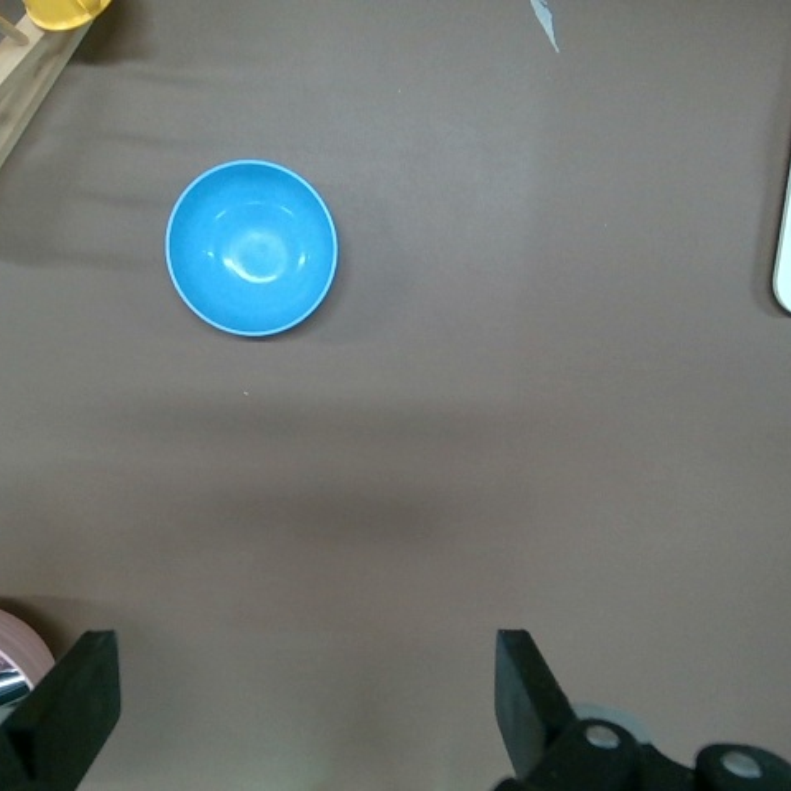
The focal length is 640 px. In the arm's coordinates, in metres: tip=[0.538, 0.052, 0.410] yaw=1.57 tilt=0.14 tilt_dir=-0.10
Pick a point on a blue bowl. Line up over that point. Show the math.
Blue bowl: pixel (251, 238)
Spot straight below the gripper: (344, 367)
Error right in the picture: about -0.075 m
Error up in the picture: about 0.114 m
Picture right, in the arm's axes = (cos(yaw), sin(yaw)) = (cos(1.57), sin(1.57)) = (0.001, 1.000)
Picture up, in the arm's axes = (-sin(yaw), cos(yaw)) = (-1.000, 0.001)
Move = error right * picture right + error up * picture up = -0.075 * (0.001, 1.000) + 0.114 * (-1.000, 0.001) = (-0.114, -0.075) m
Target = tip + move = (0.538, 0.052) + (-0.114, -0.075) = (0.424, -0.023) m
Length of the move = sqrt((-0.114)^2 + (-0.075)^2) = 0.136 m
Lined up to begin with (within 0.02 m)? 0.136 >= 0.02, so no
